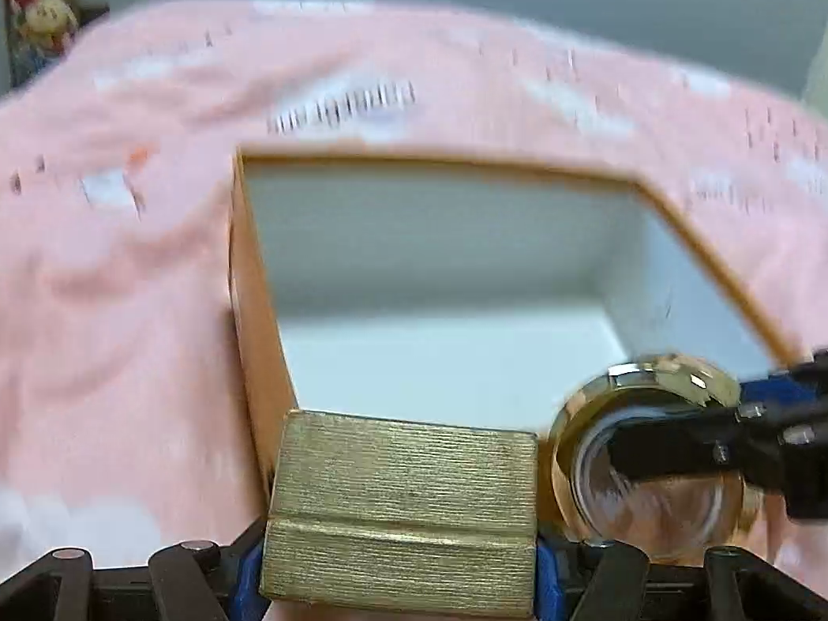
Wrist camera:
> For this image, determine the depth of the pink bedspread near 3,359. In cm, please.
approx. 26.4 centimetres
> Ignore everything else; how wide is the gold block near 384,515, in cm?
approx. 5.5 centimetres
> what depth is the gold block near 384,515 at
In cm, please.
approx. 11.7 centimetres
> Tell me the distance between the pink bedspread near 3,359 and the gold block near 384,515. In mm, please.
approx. 260 millimetres
